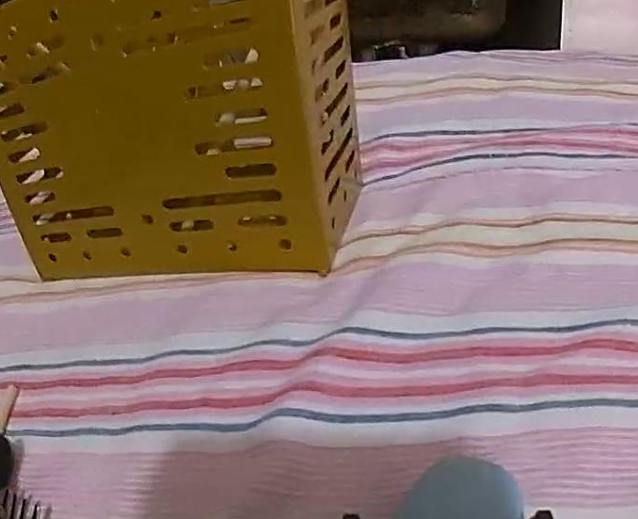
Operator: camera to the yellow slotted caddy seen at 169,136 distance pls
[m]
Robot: 0.207 m or so.
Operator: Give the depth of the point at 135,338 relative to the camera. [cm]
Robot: Approximately 21.4 cm.
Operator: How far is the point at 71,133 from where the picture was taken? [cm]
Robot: Roughly 21.6 cm from the viewpoint.
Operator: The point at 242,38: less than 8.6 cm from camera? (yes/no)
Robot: No
